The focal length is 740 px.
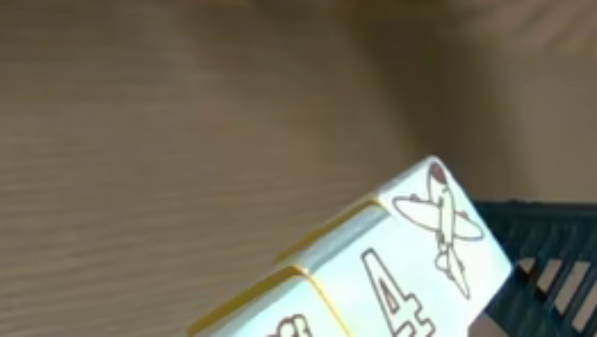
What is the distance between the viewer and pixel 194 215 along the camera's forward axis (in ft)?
0.962

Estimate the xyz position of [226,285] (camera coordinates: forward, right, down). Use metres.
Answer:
(0.307, -0.031, 0.049)

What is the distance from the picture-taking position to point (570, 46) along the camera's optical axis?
56.6 cm

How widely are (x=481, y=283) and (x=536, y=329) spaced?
0.071ft

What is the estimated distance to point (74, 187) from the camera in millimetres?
249

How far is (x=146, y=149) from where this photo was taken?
0.274 m

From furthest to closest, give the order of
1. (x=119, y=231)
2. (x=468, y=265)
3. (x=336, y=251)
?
1. (x=119, y=231)
2. (x=468, y=265)
3. (x=336, y=251)

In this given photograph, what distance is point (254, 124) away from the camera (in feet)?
1.044

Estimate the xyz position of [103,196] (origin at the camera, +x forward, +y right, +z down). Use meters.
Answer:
(0.258, -0.070, 0.010)

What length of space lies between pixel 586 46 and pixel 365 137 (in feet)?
0.920

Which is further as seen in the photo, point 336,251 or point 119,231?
point 119,231

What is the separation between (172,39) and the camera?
0.283 metres

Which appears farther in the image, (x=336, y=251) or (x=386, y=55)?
(x=386, y=55)

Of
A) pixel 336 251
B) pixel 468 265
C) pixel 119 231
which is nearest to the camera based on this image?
pixel 336 251

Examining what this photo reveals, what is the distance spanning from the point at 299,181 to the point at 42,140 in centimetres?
13.4

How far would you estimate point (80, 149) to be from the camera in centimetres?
25.1

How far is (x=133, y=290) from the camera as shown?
27.0 cm

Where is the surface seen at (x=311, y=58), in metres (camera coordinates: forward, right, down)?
(0.347, 0.004, -0.049)

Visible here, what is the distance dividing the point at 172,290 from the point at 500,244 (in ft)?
0.507

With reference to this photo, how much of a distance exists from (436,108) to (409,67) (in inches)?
1.35

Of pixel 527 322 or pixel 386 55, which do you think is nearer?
pixel 527 322

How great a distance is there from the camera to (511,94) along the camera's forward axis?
19.62 inches

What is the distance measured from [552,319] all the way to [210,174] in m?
0.167
